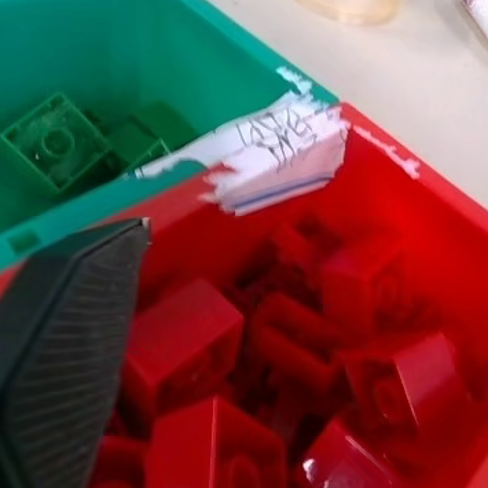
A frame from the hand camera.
Sweeping your eyes across the image from left to right, which do you reach first, the green block at (55,146) or the red block at (215,465)?
A) the green block B) the red block
A)
If the arm adds an item to the right end of the row formed by the red block at (215,465) and the green block at (55,146), which one does it go next to, the green block at (55,146) or the red block at (215,465)?
A) the green block B) the red block
B)
Is the sign of range_to(the green block at (55,146)) minus range_to(the red block at (215,465)) positive or negative?
A) positive B) negative
A)
Would the red block at (215,465) take up more of the picture if it were relocated to the green block at (55,146)'s position?
A) no B) yes
A)
